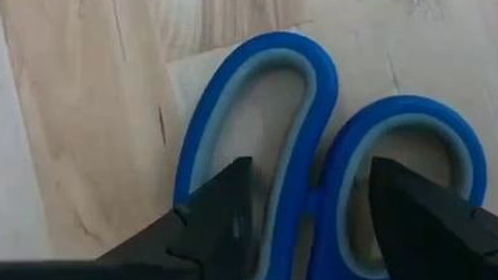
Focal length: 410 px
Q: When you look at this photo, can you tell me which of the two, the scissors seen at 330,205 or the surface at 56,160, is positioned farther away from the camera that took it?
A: the surface at 56,160
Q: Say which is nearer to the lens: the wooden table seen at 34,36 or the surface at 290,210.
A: the surface at 290,210
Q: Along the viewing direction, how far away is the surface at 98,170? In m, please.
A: 0.112 m
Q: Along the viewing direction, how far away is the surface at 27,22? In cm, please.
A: 11.4 cm
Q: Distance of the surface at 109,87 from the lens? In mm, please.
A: 111 mm
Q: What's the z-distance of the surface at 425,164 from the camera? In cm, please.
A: 9.6 cm
